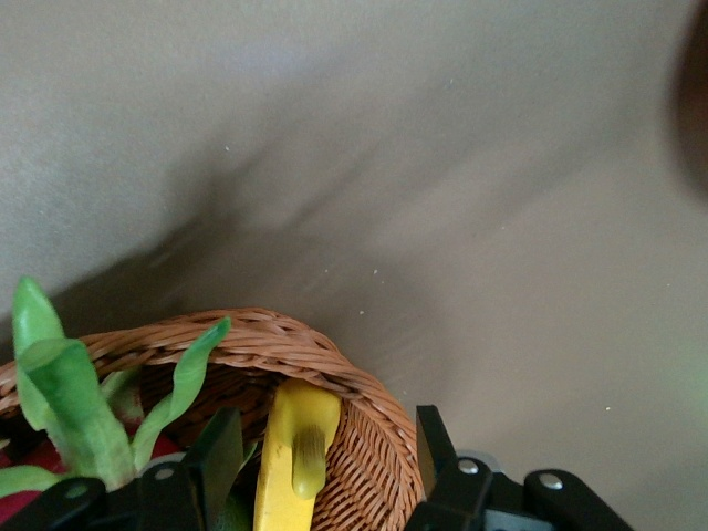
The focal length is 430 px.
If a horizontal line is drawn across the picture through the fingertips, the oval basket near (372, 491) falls below it.
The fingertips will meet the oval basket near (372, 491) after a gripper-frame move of 2.2 cm to the right, 10.0 cm down and 10.4 cm forward.
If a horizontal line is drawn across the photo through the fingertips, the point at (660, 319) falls above it.
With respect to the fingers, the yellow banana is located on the left.
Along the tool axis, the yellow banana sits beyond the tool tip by 3.0 cm.
